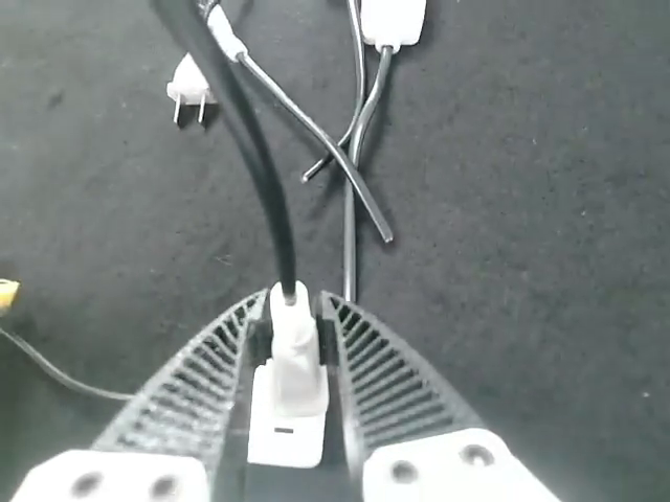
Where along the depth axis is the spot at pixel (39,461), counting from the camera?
It's roughly 16.4 cm from the lens.
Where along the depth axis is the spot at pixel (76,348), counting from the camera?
It's roughly 18.2 cm from the lens.
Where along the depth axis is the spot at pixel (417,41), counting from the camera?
It's roughly 23.0 cm from the lens.
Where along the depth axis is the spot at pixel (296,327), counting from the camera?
It's roughly 12.1 cm from the lens.
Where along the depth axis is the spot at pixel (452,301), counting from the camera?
It's roughly 16.8 cm from the lens.
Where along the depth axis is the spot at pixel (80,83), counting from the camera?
It's roughly 25.8 cm from the lens.
